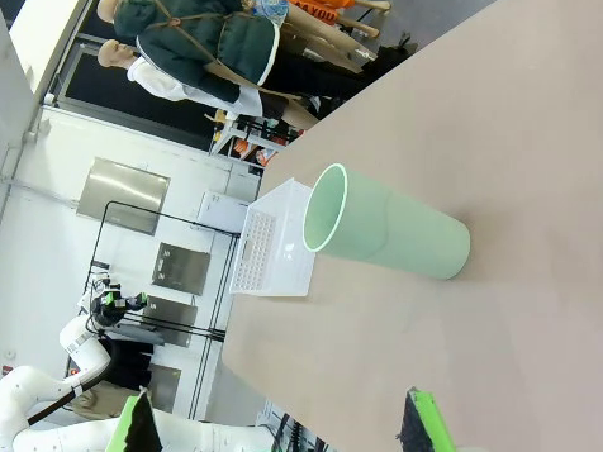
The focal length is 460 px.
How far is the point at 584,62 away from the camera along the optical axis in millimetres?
363

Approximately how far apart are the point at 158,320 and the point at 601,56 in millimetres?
4116

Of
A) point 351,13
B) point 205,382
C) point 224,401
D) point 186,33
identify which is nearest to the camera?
point 186,33

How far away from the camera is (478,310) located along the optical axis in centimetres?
42.0

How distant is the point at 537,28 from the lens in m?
0.43

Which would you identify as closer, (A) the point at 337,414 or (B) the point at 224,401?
(A) the point at 337,414

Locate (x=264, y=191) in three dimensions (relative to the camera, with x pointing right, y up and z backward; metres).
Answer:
(-0.102, 0.095, -1.264)

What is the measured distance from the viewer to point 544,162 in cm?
39.1

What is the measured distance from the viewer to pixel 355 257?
42.7 centimetres

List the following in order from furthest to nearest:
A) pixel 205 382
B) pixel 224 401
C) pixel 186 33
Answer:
pixel 205 382 > pixel 224 401 > pixel 186 33

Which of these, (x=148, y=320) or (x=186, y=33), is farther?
(x=148, y=320)

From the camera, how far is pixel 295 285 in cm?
85.5

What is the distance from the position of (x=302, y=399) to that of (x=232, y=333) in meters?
0.49

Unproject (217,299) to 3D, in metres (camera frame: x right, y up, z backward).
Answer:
(-0.785, -0.682, -4.217)

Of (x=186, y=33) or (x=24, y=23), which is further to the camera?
(x=24, y=23)

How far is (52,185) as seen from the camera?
149.79 inches

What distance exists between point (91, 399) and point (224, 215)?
2.03 metres

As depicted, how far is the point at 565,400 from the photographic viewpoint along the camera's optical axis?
297mm

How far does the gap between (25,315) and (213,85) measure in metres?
2.90

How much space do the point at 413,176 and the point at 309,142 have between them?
1.496ft

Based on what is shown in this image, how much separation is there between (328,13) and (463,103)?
2.53 metres

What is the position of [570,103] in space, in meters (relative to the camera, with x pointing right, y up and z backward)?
(0.252, 0.120, -0.372)

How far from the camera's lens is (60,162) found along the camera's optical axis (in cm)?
384.8
